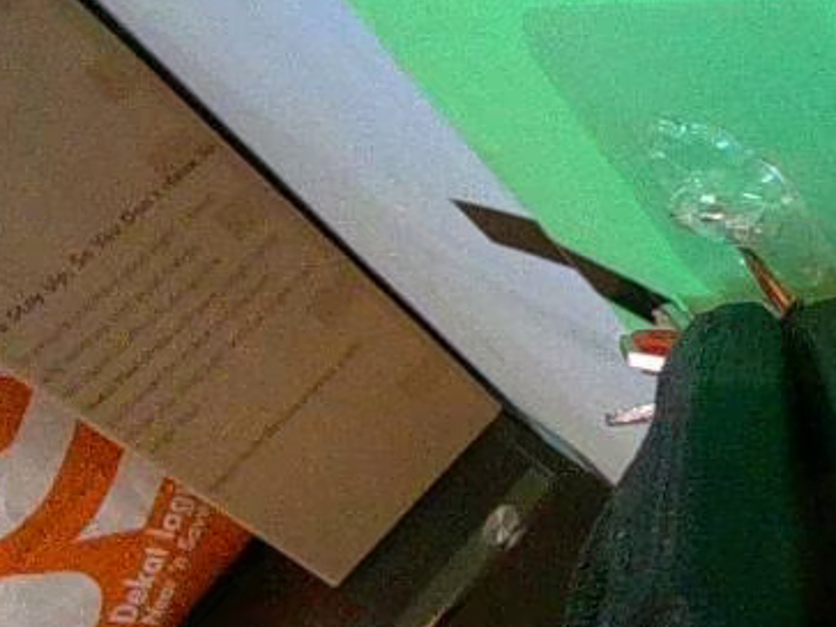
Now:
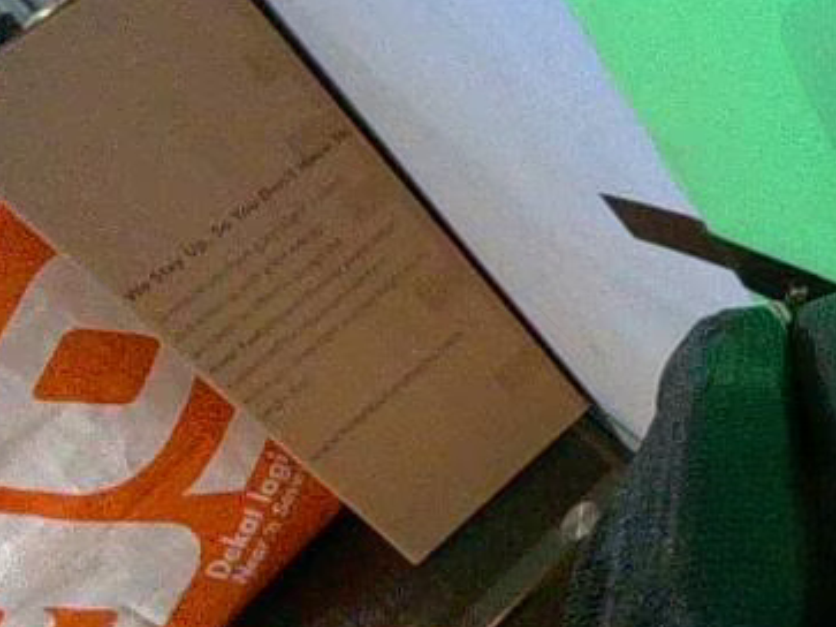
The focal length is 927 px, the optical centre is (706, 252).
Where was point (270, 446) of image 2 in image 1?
[167, 479]
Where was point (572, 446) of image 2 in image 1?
[489, 449]
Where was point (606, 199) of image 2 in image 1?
[458, 204]
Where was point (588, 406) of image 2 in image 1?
[502, 408]
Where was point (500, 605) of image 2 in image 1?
[423, 620]
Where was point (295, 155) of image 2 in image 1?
[158, 174]
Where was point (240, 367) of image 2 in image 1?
[120, 402]
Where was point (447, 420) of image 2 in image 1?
[353, 436]
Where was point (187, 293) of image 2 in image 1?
[51, 331]
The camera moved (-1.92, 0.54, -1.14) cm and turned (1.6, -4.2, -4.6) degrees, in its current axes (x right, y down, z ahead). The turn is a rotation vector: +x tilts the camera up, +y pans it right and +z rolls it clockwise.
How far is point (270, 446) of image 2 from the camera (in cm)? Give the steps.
In image 1: (167, 479)
Lens distortion: small
Corrected for the turn = (167, 479) rotated by (-1.6, 4.2, 4.6) degrees = (235, 457)
Parallax in x = 235 - 270 = -35 px
Pixels from centre = 235 - 706 = -471 px
Depth = (focal length · move right - pixels from centre · move ahead) / parallax = (927 · (-1.92) - (-471) · (-1.14)) / (-35) = (-1779.84 - 536.94) / (-35) = -2316.78 / (-35) = 66.2 cm
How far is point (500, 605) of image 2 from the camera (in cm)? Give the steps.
In image 1: (423, 620)
Lens distortion: small
Corrected for the turn = (423, 620) rotated by (-1.6, 4.2, 4.6) degrees = (464, 621)
Parallax in x = 464 - 500 = -36 px
Pixels from centre = 464 - 706 = -242 px
Depth = (focal length · move right - pixels from centre · move ahead) / parallax = (927 · (-1.92) - (-242) · (-1.14)) / (-36) = (-1779.84 - 275.88) / (-36) = -2055.72 / (-36) = 57.1 cm
